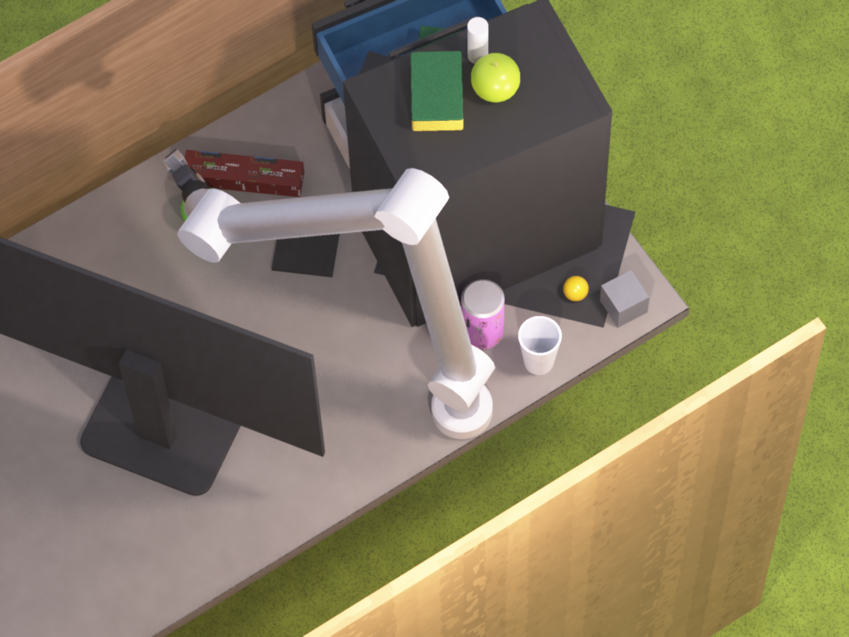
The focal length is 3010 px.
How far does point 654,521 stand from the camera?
453.0 cm

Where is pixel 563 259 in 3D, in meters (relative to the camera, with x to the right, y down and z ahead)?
(0.220, -0.093, 4.752)

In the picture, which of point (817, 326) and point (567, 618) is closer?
point (817, 326)

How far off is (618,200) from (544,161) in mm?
1233

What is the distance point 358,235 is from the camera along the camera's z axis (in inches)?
188.82

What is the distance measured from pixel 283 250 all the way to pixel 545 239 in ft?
1.41

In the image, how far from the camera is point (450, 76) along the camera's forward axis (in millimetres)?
4381

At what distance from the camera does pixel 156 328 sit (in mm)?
4291

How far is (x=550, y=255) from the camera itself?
4.72 metres

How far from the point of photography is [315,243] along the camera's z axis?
4.79 meters

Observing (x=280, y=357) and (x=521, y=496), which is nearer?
(x=280, y=357)

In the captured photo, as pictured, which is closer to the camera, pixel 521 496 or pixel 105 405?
pixel 105 405

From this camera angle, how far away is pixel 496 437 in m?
5.44

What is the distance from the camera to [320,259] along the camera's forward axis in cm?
477.3

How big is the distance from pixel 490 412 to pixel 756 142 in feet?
4.21

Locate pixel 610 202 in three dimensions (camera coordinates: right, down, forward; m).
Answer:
(0.350, -0.219, 5.643)

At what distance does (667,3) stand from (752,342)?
2.423ft

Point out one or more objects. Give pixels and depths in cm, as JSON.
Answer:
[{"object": "can", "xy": [483, 313], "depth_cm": 459.7}, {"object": "ball", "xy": [575, 288], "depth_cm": 470.5}]
